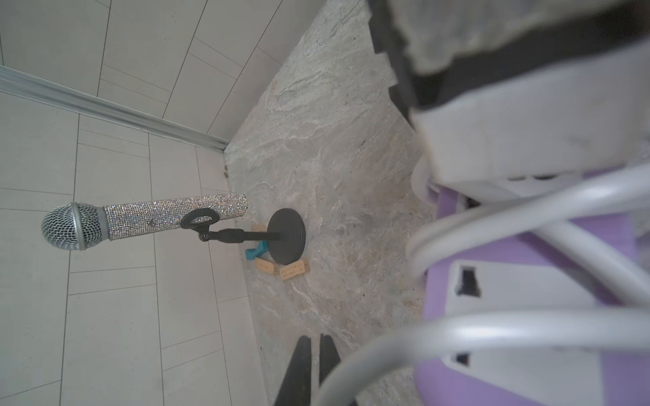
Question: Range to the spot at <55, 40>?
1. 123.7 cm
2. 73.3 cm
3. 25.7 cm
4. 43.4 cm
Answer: 4

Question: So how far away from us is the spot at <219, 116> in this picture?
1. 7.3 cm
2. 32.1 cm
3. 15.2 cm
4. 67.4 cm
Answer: 4

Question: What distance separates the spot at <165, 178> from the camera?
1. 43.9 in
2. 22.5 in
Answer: 2

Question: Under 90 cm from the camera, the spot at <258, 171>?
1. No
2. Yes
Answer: 2

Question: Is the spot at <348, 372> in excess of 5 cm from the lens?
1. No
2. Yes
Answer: 2

